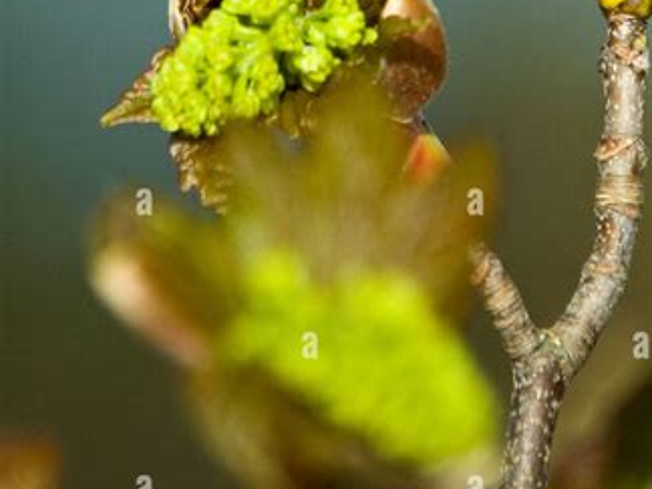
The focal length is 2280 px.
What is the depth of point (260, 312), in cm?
23.5
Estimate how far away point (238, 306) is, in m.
0.235
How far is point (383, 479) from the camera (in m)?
0.250
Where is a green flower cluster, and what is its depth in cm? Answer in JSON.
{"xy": [365, 359], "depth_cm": 23.9}
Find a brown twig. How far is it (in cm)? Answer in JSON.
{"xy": [558, 339], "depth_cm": 21.6}
